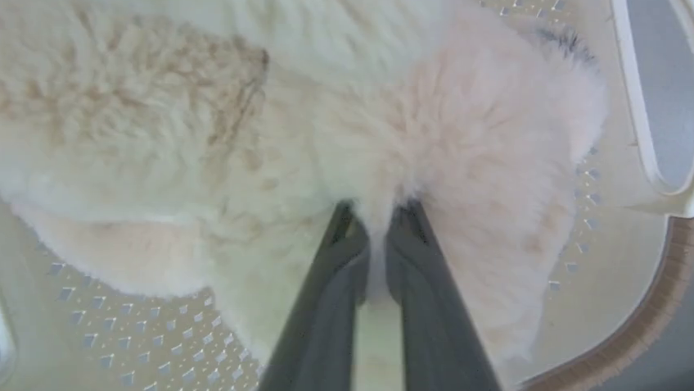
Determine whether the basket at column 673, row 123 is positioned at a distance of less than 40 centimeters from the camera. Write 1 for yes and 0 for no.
1

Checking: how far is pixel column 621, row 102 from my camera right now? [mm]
about 170 millimeters

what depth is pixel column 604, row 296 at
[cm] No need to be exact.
about 18 centimeters

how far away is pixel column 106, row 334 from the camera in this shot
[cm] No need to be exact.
about 21 centimeters

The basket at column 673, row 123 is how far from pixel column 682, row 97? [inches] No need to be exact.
about 1 inch

